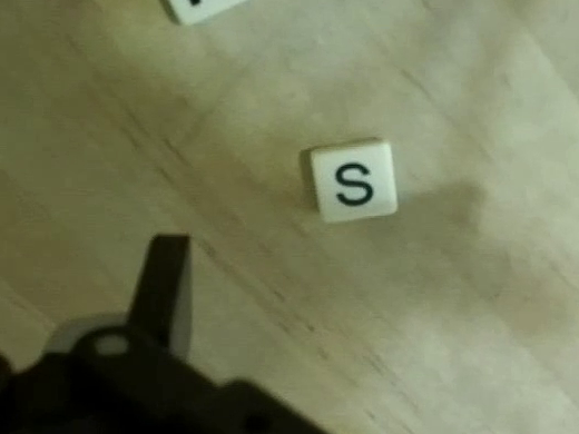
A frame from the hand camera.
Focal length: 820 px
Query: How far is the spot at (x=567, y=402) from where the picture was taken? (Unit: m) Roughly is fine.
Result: That's 0.23 metres.
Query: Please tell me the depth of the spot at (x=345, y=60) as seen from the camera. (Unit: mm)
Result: The camera is 183 millimetres from the spot at (x=345, y=60).
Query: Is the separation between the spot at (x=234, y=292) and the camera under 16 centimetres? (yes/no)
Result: no
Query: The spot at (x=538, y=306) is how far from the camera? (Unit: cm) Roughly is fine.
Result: Around 21 centimetres.
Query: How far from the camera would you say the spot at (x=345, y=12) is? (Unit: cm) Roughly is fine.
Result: Its depth is about 18 centimetres.
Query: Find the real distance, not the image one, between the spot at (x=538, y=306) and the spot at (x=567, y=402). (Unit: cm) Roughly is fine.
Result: About 3 centimetres.
